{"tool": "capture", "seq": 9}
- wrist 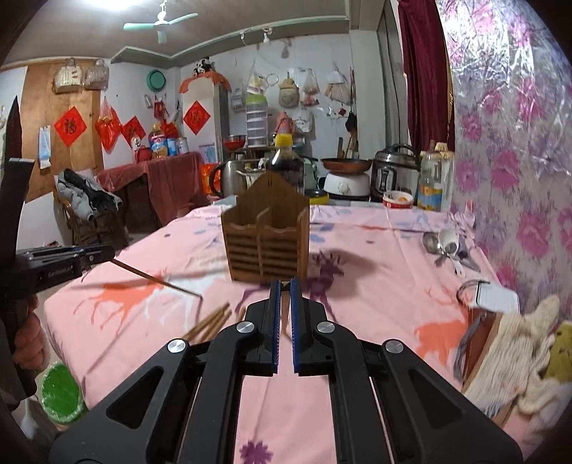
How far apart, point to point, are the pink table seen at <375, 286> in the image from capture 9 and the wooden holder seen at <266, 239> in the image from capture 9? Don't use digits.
Twenty-one centimetres
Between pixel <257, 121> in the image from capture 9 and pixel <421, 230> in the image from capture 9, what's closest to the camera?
Pixel <421, 230> in the image from capture 9
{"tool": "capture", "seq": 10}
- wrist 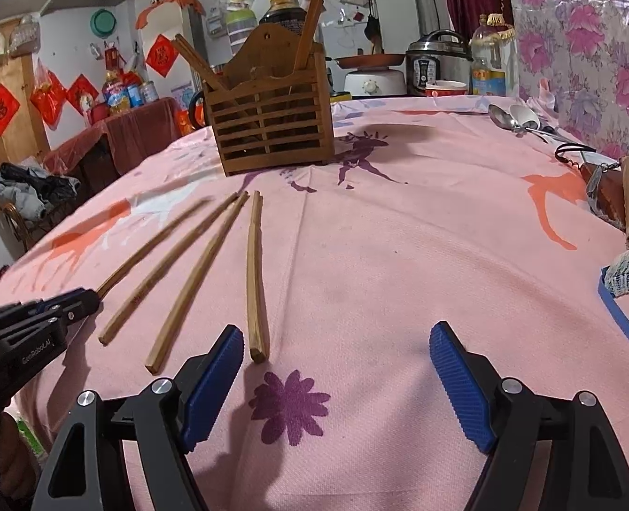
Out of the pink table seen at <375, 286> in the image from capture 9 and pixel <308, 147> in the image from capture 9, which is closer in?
The pink table seen at <375, 286> in the image from capture 9
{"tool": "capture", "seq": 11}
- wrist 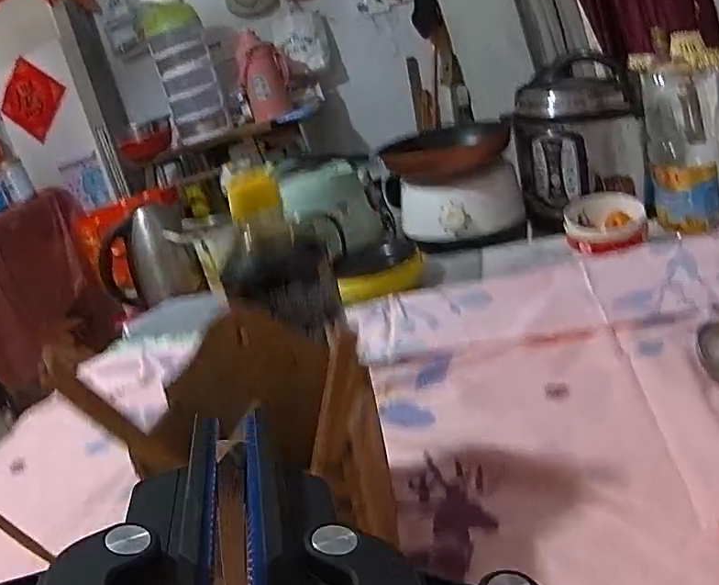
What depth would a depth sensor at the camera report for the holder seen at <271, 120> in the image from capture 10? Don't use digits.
Thirty-one centimetres
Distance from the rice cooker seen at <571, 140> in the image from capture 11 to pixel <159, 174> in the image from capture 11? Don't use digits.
Two hundred one centimetres
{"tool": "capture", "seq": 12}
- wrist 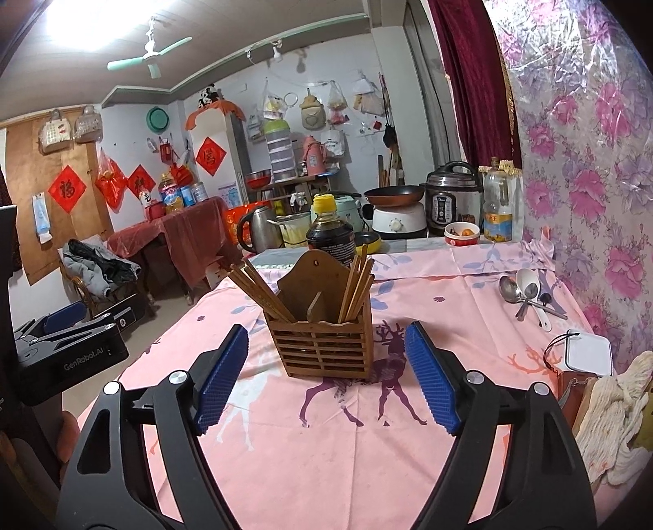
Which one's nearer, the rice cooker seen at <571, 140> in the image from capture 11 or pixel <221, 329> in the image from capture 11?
Pixel <221, 329> in the image from capture 11
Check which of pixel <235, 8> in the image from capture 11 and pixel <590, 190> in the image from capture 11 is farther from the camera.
Pixel <235, 8> in the image from capture 11
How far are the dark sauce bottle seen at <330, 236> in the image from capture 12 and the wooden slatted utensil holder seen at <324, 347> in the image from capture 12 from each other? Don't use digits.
Sixteen centimetres
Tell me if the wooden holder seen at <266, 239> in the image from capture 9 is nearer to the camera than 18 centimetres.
No
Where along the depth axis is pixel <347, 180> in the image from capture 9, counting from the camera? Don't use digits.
Ninety-four centimetres
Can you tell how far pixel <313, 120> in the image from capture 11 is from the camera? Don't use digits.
Two hundred thirty-four centimetres
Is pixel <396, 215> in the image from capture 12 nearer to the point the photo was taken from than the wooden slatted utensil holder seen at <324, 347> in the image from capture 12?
No
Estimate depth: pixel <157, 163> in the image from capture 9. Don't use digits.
One hundred fifty-nine centimetres
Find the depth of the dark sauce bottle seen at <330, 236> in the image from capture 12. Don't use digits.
Thirty-six centimetres
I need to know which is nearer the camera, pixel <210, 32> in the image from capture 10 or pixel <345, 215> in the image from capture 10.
Pixel <345, 215> in the image from capture 10
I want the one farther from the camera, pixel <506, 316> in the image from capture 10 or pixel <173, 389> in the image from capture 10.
Pixel <506, 316> in the image from capture 10
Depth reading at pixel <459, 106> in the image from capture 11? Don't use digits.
Two hundred twenty-eight centimetres
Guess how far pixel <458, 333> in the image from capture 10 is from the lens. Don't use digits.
Eleven centimetres
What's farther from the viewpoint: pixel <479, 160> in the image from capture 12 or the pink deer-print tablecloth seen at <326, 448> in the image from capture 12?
Pixel <479, 160> in the image from capture 12
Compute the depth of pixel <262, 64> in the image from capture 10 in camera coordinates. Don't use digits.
Thirty-two centimetres
